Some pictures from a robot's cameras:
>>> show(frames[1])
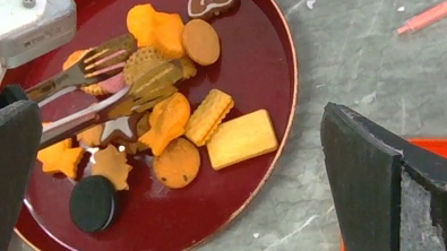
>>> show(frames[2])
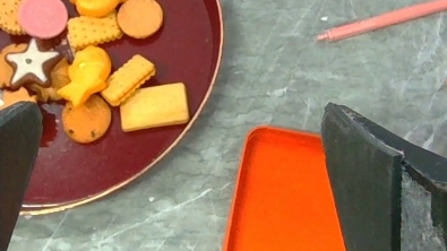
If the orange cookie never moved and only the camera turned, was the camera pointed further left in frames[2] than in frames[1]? no
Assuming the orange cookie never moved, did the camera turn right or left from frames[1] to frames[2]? right
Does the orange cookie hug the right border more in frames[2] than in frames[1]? no
